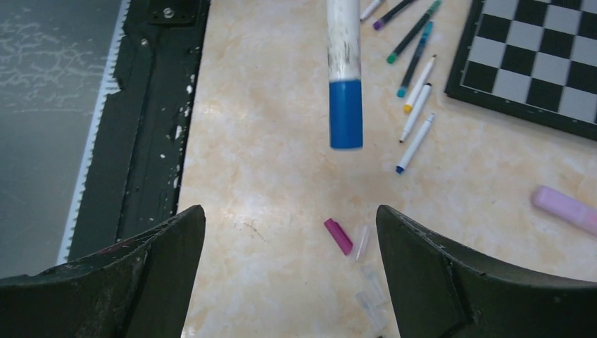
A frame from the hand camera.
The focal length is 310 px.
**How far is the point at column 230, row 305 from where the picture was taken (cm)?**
32.7cm

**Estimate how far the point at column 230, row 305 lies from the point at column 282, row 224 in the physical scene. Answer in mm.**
103mm

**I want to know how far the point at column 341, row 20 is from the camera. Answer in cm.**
12.9cm

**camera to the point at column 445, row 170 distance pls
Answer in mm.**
347mm

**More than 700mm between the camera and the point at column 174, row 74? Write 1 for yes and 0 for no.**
0

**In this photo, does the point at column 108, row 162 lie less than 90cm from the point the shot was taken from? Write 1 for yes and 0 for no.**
1

